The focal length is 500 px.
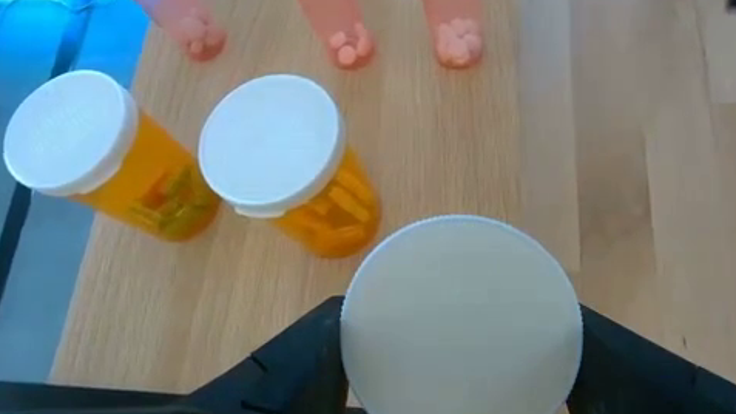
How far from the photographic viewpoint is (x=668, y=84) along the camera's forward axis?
13.99 inches

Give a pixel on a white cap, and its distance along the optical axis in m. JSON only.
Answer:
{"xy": [460, 334], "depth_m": 0.101}

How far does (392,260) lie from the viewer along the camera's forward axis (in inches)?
4.20

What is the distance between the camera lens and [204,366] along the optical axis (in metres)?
0.208

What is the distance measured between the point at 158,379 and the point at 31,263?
5.025 feet

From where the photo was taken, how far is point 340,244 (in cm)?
20.1

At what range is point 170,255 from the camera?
23.6 centimetres

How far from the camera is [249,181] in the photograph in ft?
0.520

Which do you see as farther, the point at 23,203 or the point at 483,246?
the point at 23,203

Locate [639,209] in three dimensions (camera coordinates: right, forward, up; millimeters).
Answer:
(186, 325, -1)

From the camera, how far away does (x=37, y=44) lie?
1882 mm

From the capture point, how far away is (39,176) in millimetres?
175

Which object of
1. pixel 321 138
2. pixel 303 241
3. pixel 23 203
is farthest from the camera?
pixel 23 203

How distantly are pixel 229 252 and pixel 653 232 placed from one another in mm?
267

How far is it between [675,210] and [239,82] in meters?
0.285

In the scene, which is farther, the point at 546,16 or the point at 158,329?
the point at 546,16

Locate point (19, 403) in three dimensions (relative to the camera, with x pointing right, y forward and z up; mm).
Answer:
(-136, 203, -77)
